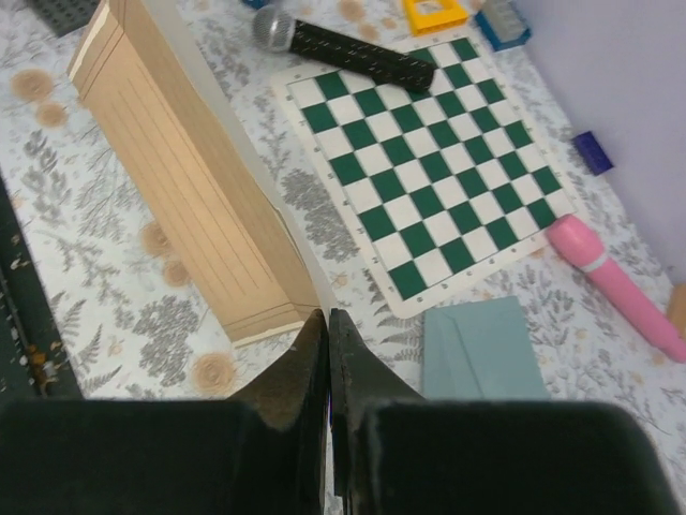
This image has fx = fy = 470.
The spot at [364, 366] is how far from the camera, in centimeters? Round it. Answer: 10
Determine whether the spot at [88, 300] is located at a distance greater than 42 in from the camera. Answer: No
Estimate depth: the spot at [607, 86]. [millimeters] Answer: 626
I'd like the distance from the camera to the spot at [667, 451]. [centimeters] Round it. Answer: 55
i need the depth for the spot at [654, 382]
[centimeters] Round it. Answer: 57
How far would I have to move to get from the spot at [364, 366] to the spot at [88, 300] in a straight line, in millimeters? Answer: 411
